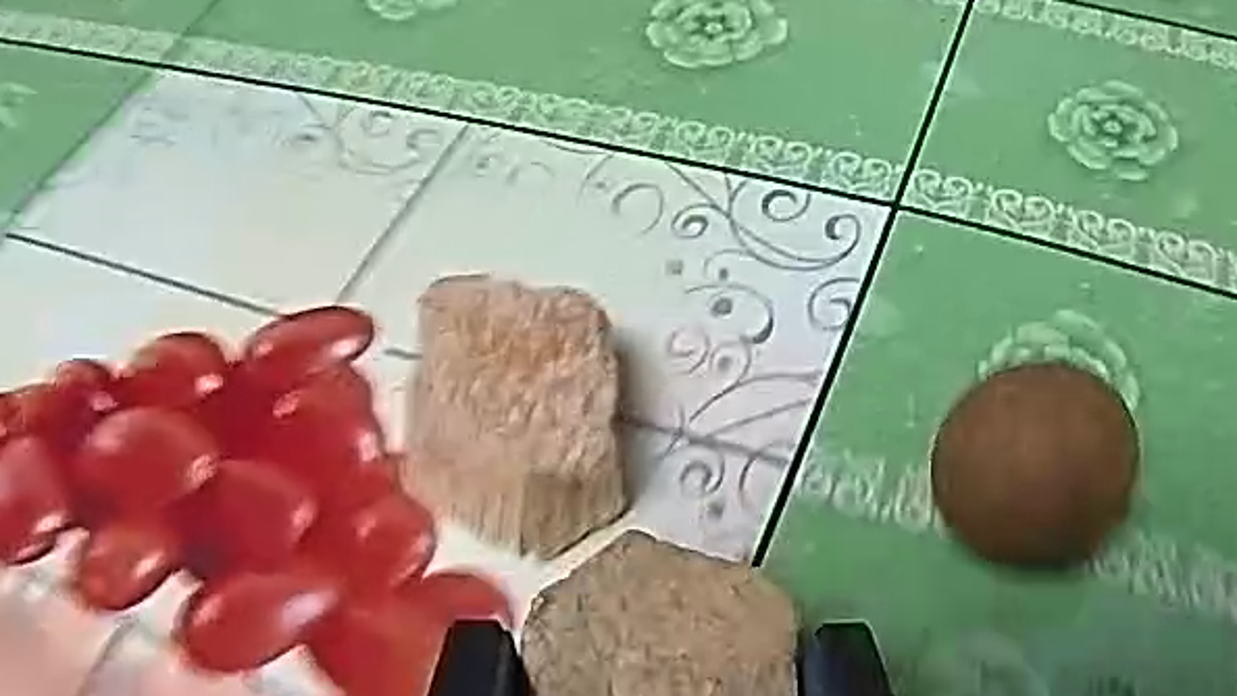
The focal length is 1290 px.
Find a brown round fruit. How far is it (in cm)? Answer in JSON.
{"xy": [1033, 455], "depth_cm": 12.9}
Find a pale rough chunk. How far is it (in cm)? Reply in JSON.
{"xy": [663, 651], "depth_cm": 11.8}
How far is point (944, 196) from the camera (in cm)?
18.1
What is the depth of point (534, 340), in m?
0.149
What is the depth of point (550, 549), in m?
0.147
